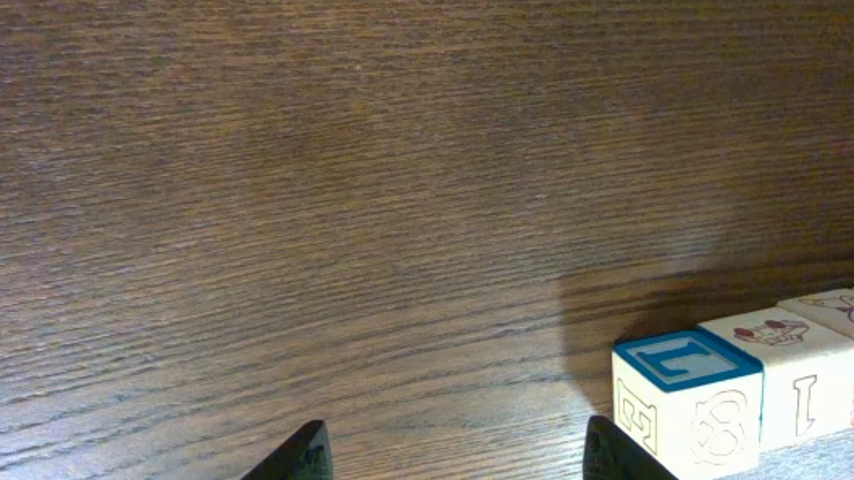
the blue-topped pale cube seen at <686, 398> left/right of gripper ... Right.
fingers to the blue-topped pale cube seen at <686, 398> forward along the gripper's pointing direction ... 4 centimeters.
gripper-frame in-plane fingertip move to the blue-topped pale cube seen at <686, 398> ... Right: 6 centimeters / down: 2 centimeters.
